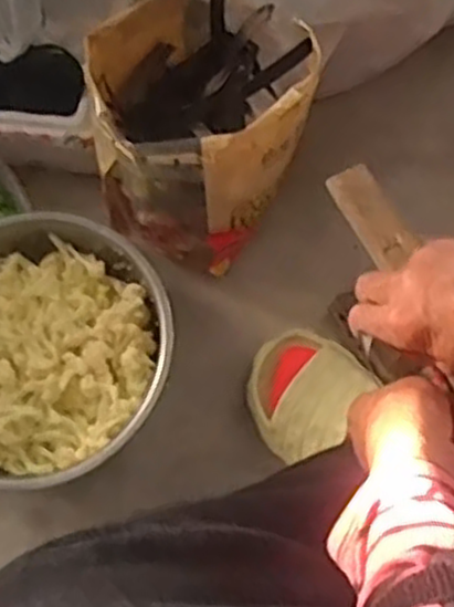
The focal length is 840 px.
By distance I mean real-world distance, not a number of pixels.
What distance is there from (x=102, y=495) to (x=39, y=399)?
0.343ft

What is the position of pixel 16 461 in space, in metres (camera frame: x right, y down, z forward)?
(-0.182, 0.135, 0.751)

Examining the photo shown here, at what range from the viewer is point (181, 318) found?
82.9 cm

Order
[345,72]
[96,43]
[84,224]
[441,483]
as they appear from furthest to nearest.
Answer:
[345,72]
[84,224]
[96,43]
[441,483]

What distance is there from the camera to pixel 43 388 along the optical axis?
0.75m

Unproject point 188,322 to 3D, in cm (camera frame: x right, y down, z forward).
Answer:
(-3.7, 1.7, 82.6)

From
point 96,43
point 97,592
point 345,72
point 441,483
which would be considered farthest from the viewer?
point 345,72

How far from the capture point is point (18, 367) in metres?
0.76

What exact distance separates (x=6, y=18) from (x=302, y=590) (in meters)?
0.61

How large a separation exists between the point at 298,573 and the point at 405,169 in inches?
20.95

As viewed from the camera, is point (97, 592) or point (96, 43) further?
point (96, 43)

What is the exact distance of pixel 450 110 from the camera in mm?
884

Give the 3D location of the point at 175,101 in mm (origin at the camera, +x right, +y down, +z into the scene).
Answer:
(-45, -177, 729)

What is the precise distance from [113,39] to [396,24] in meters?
0.29

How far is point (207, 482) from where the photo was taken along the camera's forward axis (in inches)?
30.91

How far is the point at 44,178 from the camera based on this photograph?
882 mm

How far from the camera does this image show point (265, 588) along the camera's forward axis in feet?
1.31

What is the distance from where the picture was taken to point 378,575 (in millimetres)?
381

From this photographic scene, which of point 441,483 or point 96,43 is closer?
point 441,483

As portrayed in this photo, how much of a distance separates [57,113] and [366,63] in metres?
0.32

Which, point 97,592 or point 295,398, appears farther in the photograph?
point 295,398

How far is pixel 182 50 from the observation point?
800 millimetres

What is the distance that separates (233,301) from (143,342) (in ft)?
0.37
